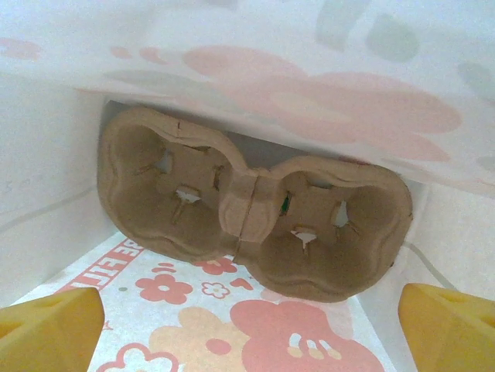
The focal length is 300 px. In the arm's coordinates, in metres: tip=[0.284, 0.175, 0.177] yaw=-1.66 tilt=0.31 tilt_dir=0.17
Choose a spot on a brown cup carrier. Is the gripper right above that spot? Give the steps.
Brown cup carrier: pixel (255, 217)
Going straight down, the gripper lands at: (263, 216)
Gap right in the picture ~ -0.005 m
Gap up in the picture ~ 0.000 m
Picture right, in the arm's axes = (cos(yaw), sin(yaw)) = (cos(-1.66), sin(-1.66)) = (-0.089, -0.996)
Picture up, in the arm's axes = (-sin(yaw), cos(yaw)) = (0.996, -0.089)
Move = gap right * picture right + gap up * picture up = -0.005 * (-0.089, -0.996) + 0.000 * (0.996, -0.089) = (0.000, 0.005) m
Goal = tip + move = (0.284, 0.175) + (0.000, 0.005) = (0.284, 0.180) m
Length of the move = sqrt(0.000**2 + 0.005**2) = 0.005 m
Lined up (within 0.02 m)? 0.005 < 0.02, so yes
